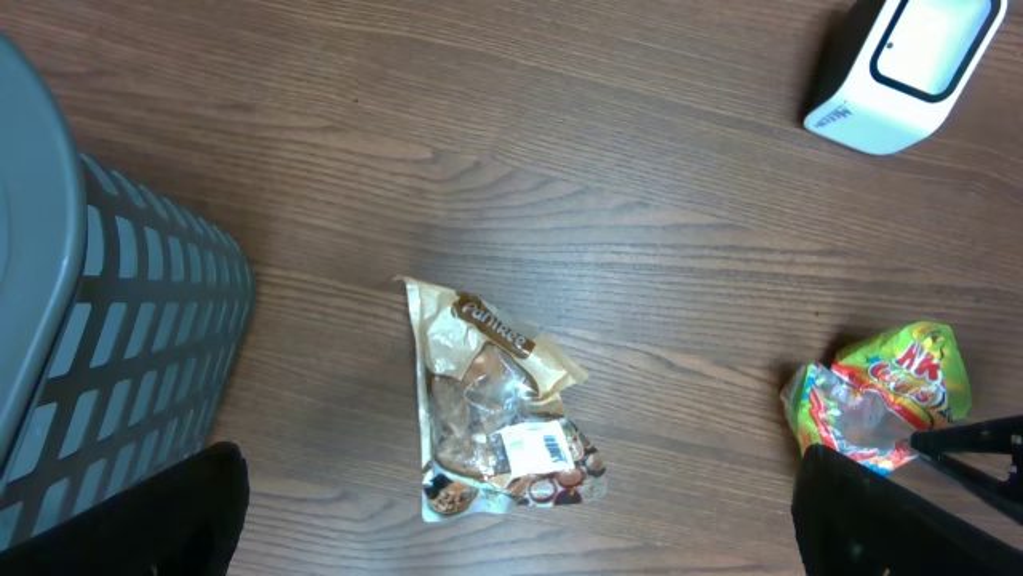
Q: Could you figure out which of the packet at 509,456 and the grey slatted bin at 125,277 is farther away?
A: Probably the packet.
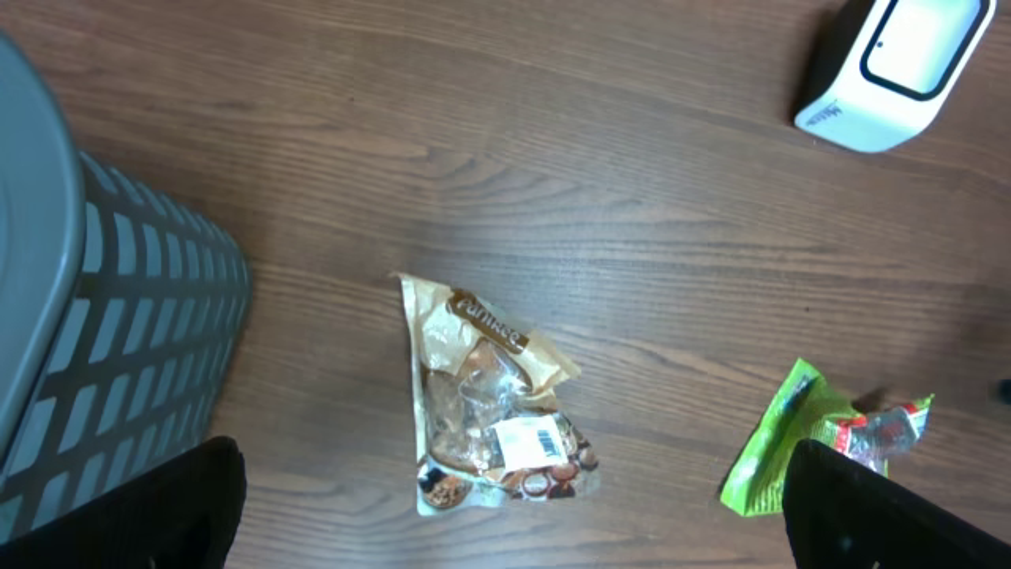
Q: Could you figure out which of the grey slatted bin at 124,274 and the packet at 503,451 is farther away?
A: Probably the packet.
